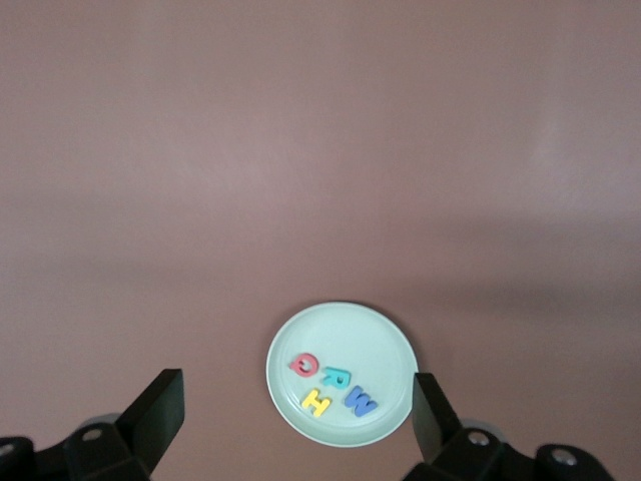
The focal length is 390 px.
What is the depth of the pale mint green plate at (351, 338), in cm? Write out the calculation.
Real size ≈ 19.4 cm
Edges: (329, 444), (351, 304)
Size in the image = √((351 - 329)² + (444 - 304)²) = 142 px
Distance = focal length × real size / size in the image = 390 × 19.4 / 142 = 53.3 cm
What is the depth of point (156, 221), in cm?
53.8
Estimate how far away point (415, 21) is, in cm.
46.8
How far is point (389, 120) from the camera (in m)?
0.485
